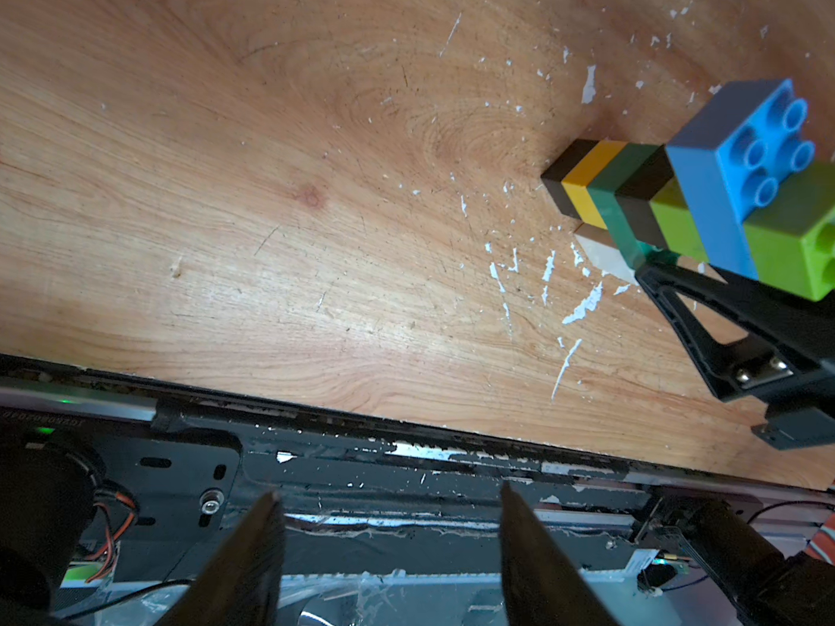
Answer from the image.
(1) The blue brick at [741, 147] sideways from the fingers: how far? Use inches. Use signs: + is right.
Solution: 4.7
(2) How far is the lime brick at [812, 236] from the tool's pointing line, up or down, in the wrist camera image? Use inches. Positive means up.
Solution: 1.6
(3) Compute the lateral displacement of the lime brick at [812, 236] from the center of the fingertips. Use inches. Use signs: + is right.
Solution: 5.5
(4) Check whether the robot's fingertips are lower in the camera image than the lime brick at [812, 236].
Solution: yes
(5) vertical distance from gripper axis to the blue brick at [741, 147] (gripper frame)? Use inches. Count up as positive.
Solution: 2.6
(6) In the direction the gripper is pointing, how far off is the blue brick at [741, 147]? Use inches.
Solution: 3.0
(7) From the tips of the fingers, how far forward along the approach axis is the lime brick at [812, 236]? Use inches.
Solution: 2.4
